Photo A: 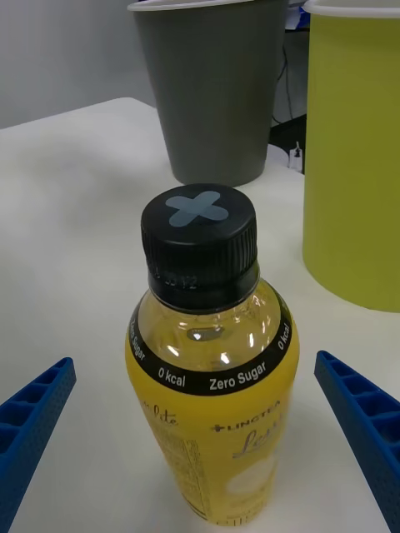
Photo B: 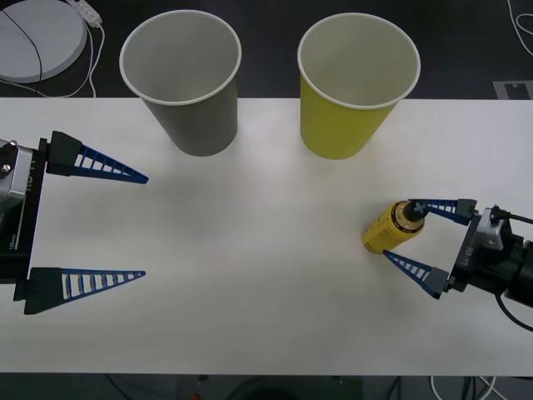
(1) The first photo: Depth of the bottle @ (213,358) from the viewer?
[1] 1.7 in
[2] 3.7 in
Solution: 2
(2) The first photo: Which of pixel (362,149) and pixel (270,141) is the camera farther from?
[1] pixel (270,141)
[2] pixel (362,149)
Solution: 1
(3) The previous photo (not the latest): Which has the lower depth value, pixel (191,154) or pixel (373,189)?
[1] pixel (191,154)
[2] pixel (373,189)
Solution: 2
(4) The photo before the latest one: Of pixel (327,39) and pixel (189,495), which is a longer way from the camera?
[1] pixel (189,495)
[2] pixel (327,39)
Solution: 2
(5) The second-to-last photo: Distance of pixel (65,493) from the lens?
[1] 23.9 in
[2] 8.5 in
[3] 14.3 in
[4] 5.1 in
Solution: 2
